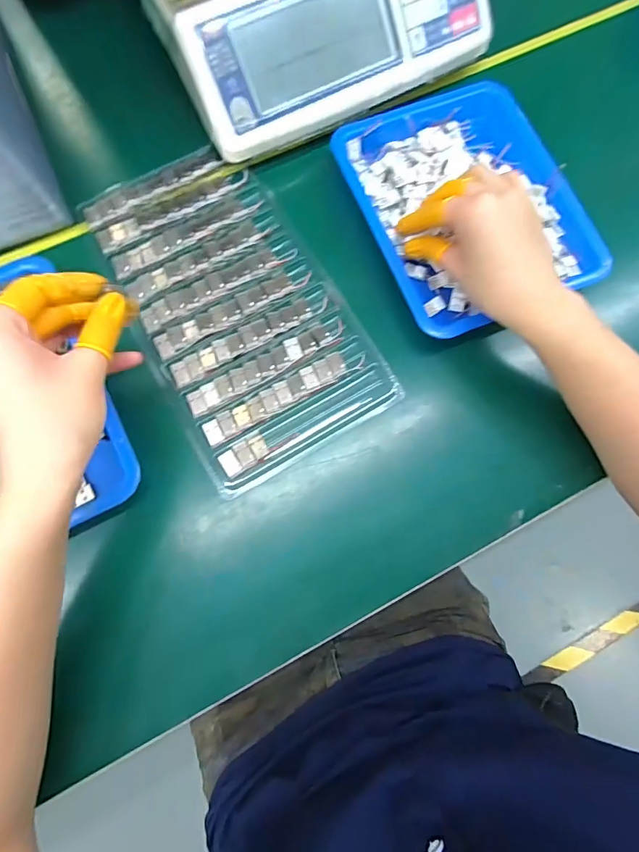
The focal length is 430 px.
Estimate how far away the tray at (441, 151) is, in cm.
37.1
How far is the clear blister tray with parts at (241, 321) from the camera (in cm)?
36.1
